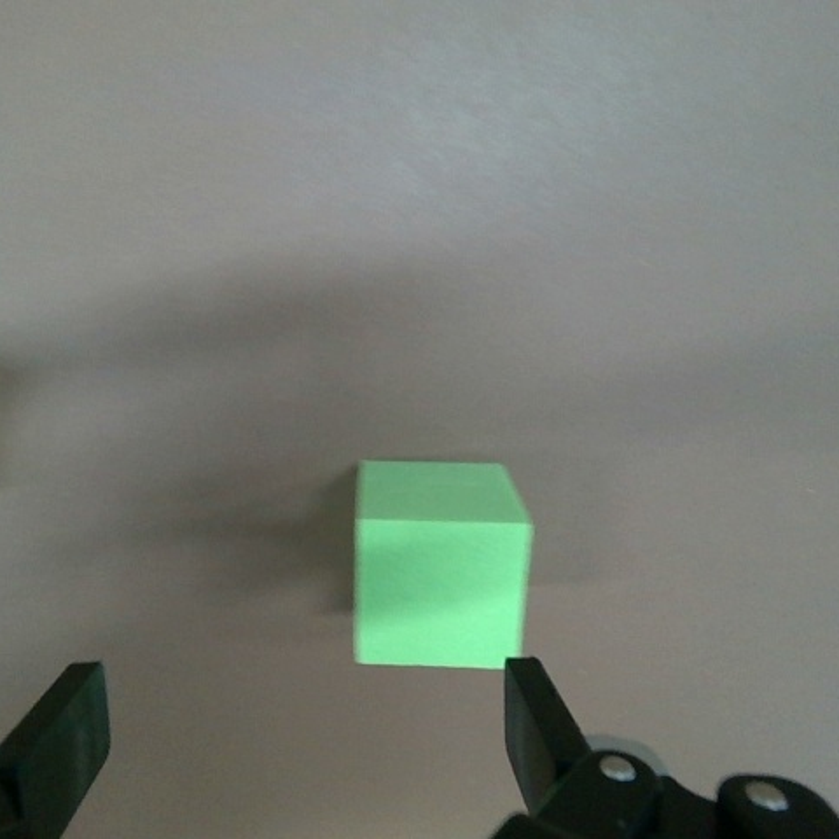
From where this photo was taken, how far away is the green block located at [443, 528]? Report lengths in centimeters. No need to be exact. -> ~24 cm
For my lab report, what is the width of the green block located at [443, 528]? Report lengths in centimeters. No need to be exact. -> ~6 cm
